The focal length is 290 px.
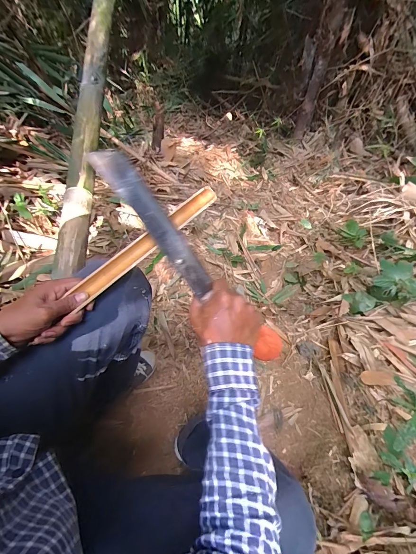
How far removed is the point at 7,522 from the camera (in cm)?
28.6

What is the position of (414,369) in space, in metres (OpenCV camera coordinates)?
(0.674, 0.300, 0.943)

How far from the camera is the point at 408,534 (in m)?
0.542

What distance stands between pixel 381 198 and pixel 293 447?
1279 millimetres

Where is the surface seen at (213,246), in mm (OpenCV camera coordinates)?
(32, -164, 1557)

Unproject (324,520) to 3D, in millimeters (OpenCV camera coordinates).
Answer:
(240, 502, 597)

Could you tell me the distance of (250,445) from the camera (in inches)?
13.17

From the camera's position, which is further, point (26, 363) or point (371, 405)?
point (371, 405)

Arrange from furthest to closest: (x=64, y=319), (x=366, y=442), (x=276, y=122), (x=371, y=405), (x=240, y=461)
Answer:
1. (x=276, y=122)
2. (x=371, y=405)
3. (x=366, y=442)
4. (x=64, y=319)
5. (x=240, y=461)

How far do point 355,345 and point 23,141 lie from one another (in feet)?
6.221

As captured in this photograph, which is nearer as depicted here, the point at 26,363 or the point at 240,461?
the point at 240,461

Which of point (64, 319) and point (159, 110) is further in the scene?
point (159, 110)

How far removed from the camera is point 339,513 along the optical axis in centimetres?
60.7

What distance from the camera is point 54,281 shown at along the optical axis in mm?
402

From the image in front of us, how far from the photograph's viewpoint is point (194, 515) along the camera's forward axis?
382 millimetres

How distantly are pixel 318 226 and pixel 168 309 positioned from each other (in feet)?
4.019

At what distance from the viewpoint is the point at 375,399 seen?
2.675 feet

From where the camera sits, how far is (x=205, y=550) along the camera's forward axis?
0.291 m

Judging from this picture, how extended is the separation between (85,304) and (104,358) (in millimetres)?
110

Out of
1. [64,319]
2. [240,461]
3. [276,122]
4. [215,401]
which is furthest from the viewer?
[276,122]

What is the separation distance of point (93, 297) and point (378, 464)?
73.3 centimetres

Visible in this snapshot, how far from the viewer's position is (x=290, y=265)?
4.650ft

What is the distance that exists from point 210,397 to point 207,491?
0.097m
